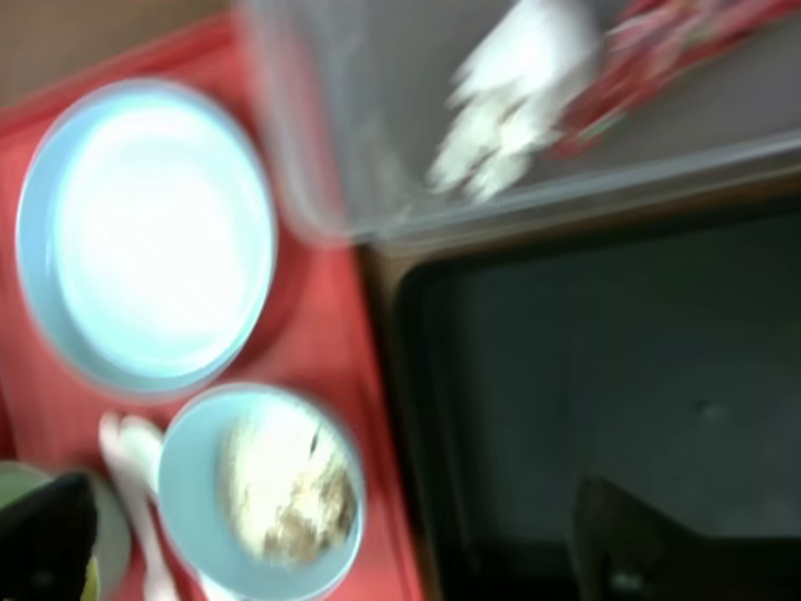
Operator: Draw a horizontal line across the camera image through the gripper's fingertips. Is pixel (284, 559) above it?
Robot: no
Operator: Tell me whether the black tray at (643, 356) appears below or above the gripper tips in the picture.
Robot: above
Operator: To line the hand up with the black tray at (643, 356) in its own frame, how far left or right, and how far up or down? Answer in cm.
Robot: 14.8 cm to the right and 6.1 cm down
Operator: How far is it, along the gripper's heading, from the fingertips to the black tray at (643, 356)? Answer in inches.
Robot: 6.0 in
